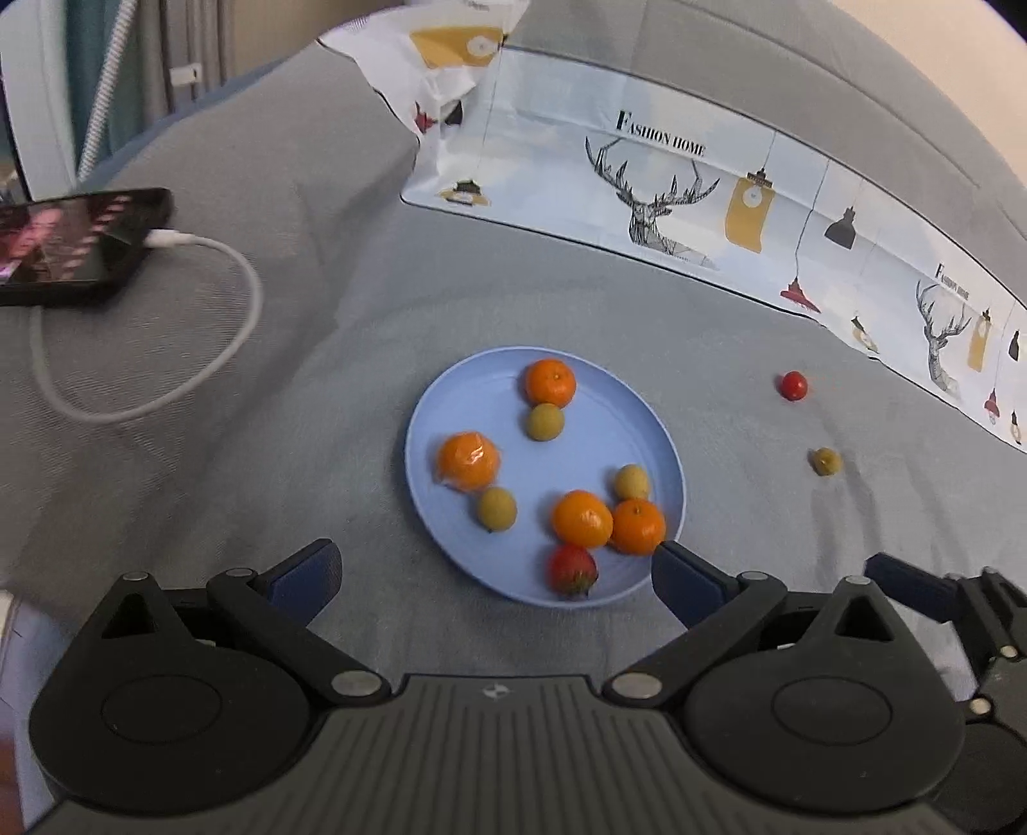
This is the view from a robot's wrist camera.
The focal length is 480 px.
Operator: To place the red round fruit at <793, 384> at the small red fruit at <572, 572>, would a person move it down or up in the picture?
Robot: down
Operator: With the red round fruit at <793, 384> as the reference, is the small red fruit at <572, 572> to its left or right in the image?
Robot: left
Operator: Answer right or left: where is the red round fruit at <793, 384> relative to the small yellow fruit at <497, 505> in the photo?
Robot: right
Operator: Is the light blue plate at <611, 430> found to the left or right of the red round fruit at <793, 384> in this wrist-cam image?
Robot: left
Operator: The red round fruit at <793, 384> stays put while the small red fruit at <572, 572> is moved to it. Is that move closer to the camera or farther from the camera?
Robot: farther
